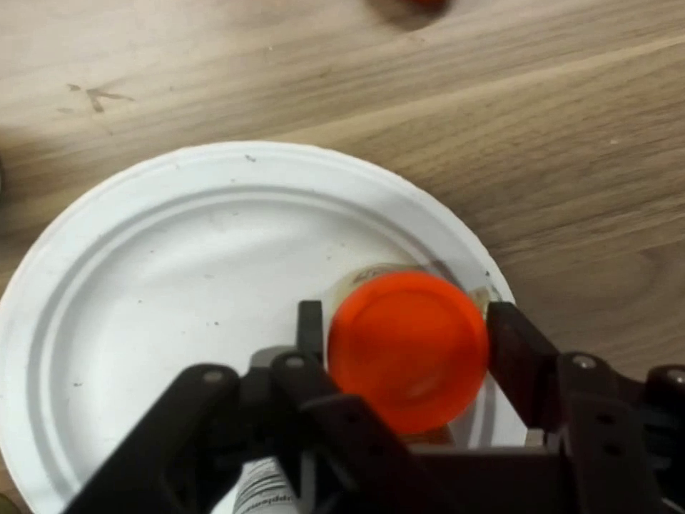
Input: Camera-to-pixel x=207, y=33 range?
Output: 19.3 cm
Input: Kindly provide the distance between pixel x=456, y=229 and the white plate located at x=180, y=257.
Output: 10.8 cm
Input: Quick one: depth of the white plate located at x=180, y=257?
Output: 20.7 cm
Input: Need the closer of pixel x=506, y=310 and pixel x=456, y=229 to the camera.
Output: pixel x=506, y=310
